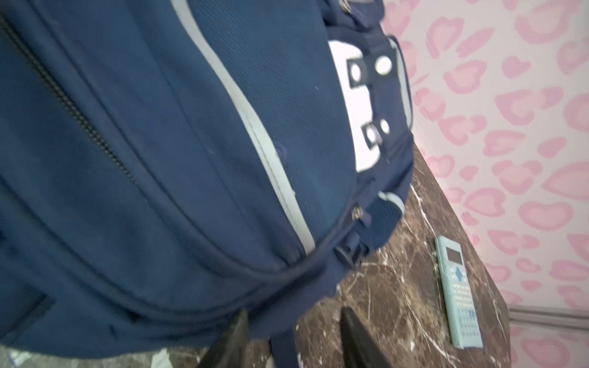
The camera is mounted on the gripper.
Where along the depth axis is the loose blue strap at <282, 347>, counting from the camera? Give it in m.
0.175
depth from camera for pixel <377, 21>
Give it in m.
0.196
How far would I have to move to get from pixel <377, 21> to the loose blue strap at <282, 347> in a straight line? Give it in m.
0.290
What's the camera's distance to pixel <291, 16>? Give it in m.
0.125
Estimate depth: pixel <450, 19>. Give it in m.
0.389
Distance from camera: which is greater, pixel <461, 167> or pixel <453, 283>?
pixel <461, 167>
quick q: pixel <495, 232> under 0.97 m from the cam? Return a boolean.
true
